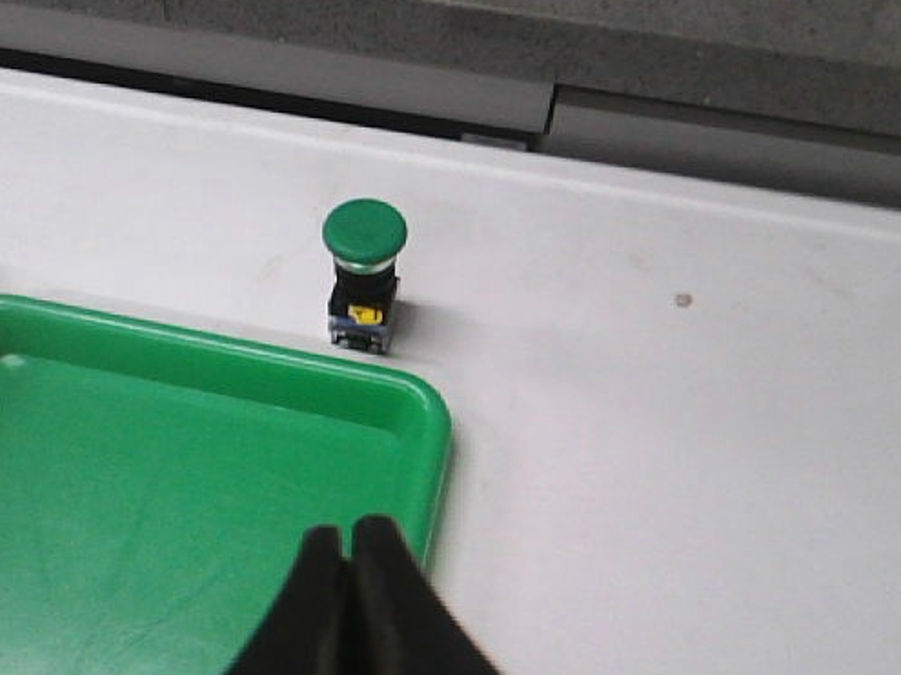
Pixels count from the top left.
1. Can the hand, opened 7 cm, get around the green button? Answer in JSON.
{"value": true}
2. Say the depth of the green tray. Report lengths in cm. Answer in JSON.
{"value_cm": 40.6}
